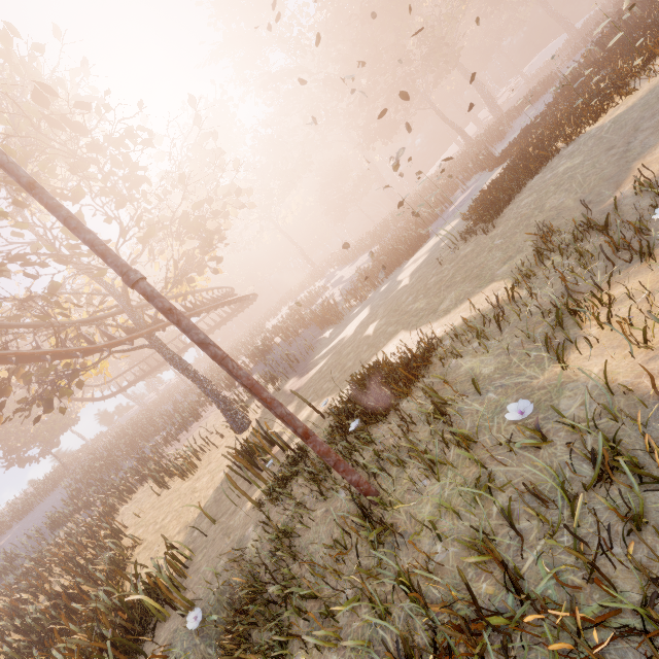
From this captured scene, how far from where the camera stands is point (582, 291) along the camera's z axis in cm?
445

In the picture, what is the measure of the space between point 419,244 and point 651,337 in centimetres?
1634

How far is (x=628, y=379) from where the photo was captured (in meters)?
2.87

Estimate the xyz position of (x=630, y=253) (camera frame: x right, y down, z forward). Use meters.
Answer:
(3.76, -0.94, 4.11)

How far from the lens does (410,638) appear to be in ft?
8.17

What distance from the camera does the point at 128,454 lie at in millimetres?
29047

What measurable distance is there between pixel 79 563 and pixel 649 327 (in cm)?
2204

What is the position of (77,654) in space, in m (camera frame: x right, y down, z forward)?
(-4.56, 5.89, 5.97)

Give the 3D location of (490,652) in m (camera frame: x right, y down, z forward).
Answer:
(0.90, 1.80, 1.84)

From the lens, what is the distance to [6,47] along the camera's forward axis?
485 inches

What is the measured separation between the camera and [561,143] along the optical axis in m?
10.1

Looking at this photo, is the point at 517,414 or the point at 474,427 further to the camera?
the point at 474,427

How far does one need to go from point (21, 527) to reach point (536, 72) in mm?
93892

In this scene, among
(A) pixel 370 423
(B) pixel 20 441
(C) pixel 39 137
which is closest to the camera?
(A) pixel 370 423

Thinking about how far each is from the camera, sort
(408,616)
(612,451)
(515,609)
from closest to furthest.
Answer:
1. (515,609)
2. (612,451)
3. (408,616)

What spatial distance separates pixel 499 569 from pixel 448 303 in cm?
608

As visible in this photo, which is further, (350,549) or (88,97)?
(88,97)

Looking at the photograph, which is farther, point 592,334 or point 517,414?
point 592,334

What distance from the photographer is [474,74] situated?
925 cm

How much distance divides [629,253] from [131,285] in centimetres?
629

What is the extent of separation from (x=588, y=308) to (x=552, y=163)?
784cm

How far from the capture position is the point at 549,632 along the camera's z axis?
1.75m

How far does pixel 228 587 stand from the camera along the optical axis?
582 cm
